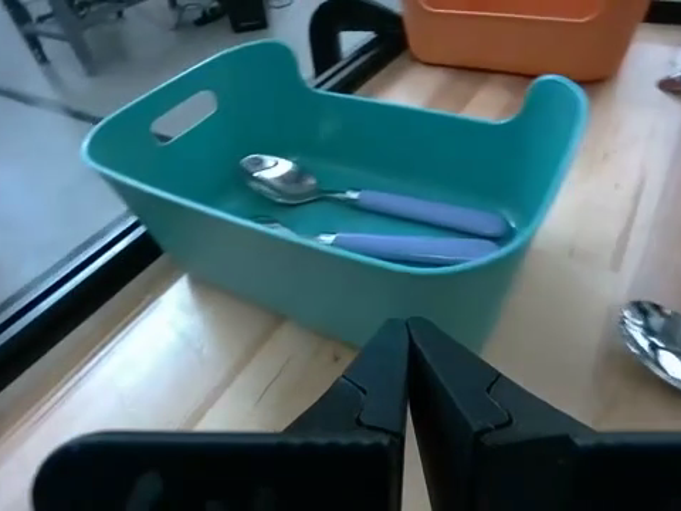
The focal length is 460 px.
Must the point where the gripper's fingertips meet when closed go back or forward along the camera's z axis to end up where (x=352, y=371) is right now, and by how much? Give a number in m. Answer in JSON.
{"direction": "back", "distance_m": 0.033}

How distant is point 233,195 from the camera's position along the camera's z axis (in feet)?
0.962

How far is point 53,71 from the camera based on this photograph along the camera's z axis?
3028 mm

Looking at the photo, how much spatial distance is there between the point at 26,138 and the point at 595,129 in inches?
109.03

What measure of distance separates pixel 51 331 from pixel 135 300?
0.040 meters

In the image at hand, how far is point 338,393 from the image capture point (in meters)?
0.068

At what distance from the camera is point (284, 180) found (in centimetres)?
28.4

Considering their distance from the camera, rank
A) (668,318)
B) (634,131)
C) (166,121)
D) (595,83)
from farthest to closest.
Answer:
(595,83), (634,131), (166,121), (668,318)

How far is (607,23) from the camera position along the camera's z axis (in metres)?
0.315

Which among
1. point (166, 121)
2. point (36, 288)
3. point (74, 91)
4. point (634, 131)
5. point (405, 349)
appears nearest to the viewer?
point (405, 349)

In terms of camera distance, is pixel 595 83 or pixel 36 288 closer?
pixel 36 288

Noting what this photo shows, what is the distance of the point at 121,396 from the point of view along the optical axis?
208 millimetres

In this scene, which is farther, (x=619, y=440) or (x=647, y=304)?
(x=647, y=304)

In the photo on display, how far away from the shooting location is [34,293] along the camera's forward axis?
24.0 centimetres

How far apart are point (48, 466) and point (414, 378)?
2.51 inches

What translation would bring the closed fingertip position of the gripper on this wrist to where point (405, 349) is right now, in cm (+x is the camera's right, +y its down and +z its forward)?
(-0.5, -0.3, -2.4)

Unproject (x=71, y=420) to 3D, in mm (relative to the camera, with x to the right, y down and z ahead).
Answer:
(-115, 71, 202)

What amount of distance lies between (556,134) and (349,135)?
12.9 centimetres

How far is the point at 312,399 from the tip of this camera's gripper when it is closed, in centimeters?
9.9

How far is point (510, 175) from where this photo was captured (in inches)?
9.58

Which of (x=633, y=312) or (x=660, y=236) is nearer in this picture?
(x=633, y=312)

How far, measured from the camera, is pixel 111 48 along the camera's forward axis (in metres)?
3.220

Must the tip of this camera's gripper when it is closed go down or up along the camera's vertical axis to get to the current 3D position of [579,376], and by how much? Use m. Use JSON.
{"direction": "down", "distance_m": 0.030}

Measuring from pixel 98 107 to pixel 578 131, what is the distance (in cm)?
287.7

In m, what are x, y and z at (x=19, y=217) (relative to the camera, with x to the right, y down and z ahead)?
(-1.272, -0.149, 1.889)

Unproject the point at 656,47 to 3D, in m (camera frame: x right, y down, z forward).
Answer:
(0.279, -0.184, 0.388)

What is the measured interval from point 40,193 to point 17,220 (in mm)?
173
